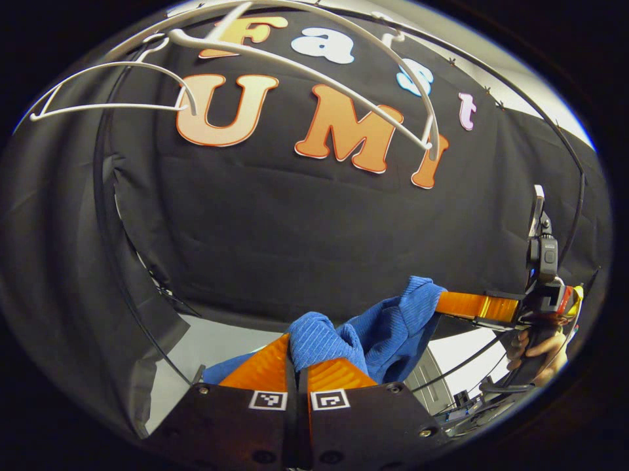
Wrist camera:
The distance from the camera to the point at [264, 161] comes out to 61cm.
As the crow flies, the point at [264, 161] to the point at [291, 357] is 63cm.
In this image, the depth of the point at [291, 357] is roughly 10cm.
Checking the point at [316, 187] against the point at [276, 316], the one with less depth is the point at [316, 187].
